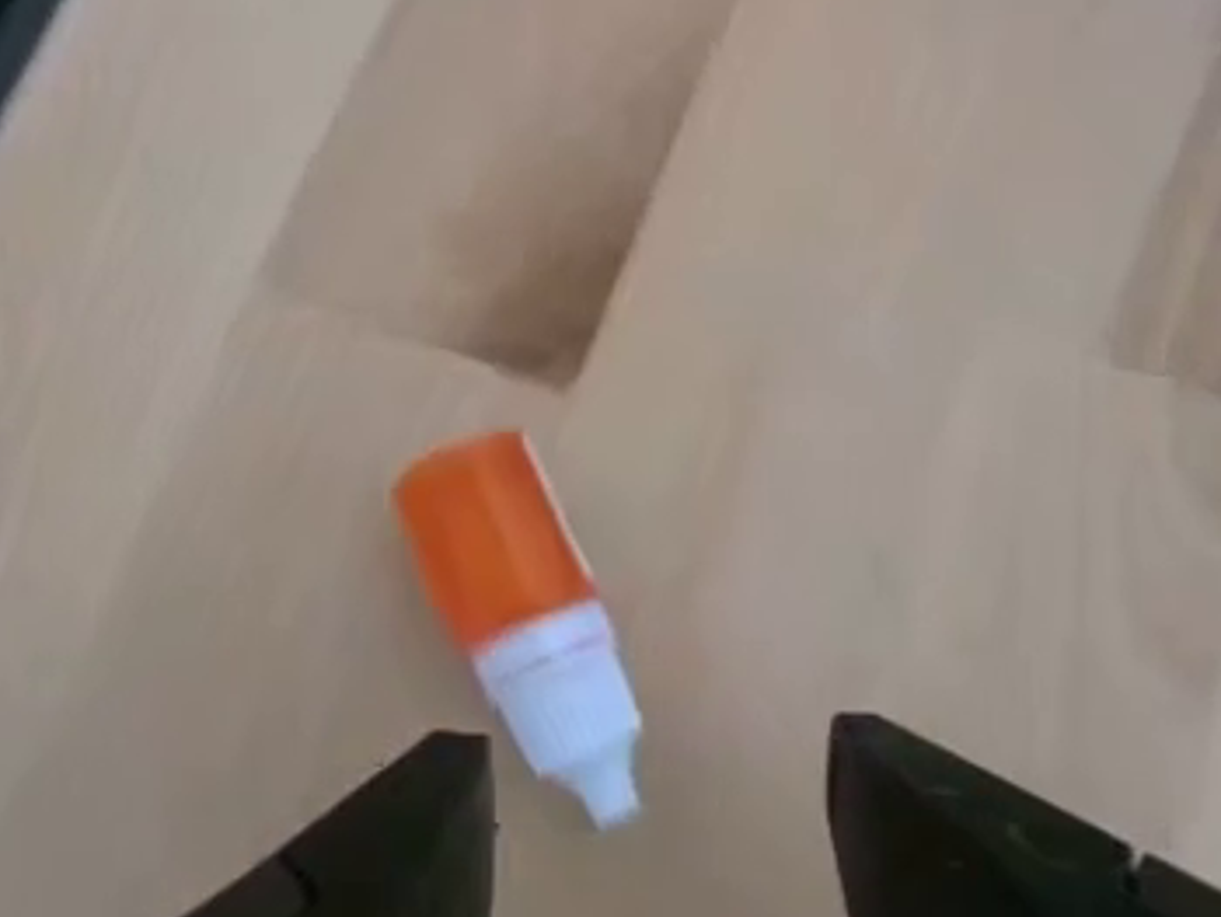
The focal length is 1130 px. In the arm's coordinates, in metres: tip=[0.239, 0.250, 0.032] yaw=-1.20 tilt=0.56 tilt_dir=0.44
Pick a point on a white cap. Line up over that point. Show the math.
White cap: pixel (545, 667)
Going straight down, the gripper lands at: (650, 765)
Offset right in the image ≈ -0.013 m
Offset up in the image ≈ 0.011 m
Image right, in the arm's axes = (cos(yaw), sin(yaw)) = (cos(-1.20), sin(-1.20)) = (0.362, -0.932)
Image up, in the arm's axes = (-sin(yaw), cos(yaw)) = (0.932, 0.362)
Move = offset right × image right + offset up × image up = -0.013 × (0.362, -0.932) + 0.011 × (0.932, 0.362) = (0.006, 0.016) m
New position = tip + move = (0.239, 0.250) + (0.006, 0.016) = (0.245, 0.266) m
Distance to move = √(0.006² + 0.016²) = 0.017 m
Lined up before the move (within 0.02 m)? 0.017 < 0.02, so yes
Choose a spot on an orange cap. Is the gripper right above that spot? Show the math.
Orange cap: pixel (486, 524)
Going straight down, the gripper lands at: (650, 765)
Offset right in the image ≈ -0.020 m
Offset up in the image ≈ 0.028 m
Image right, in the arm's axes = (cos(yaw), sin(yaw)) = (cos(-1.20), sin(-1.20)) = (0.362, -0.932)
Image up, in the arm's axes = (-sin(yaw), cos(yaw)) = (0.932, 0.362)
Move = offset right × image right + offset up × image up = -0.020 × (0.362, -0.932) + 0.028 × (0.932, 0.362) = (0.019, 0.029) m
New position = tip + move = (0.239, 0.250) + (0.019, 0.029) = (0.258, 0.279) m
Distance to move = √(0.019² + 0.029²) = 0.035 m
Lined up (within 0.02 m)? 0.035 ≥ 0.02, so no
